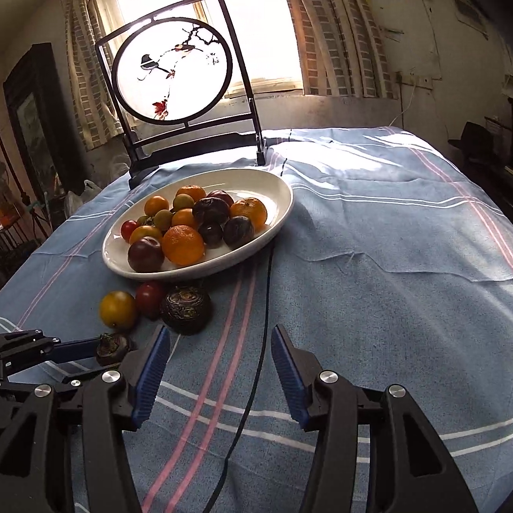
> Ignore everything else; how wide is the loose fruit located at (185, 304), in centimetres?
I'd put it at 4.2 centimetres.
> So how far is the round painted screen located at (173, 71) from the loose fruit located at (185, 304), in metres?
~0.561 metres
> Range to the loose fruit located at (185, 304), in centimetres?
It's about 19.2 centimetres away.
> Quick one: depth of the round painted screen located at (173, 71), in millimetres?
The camera is 431 millimetres from the round painted screen located at (173, 71).
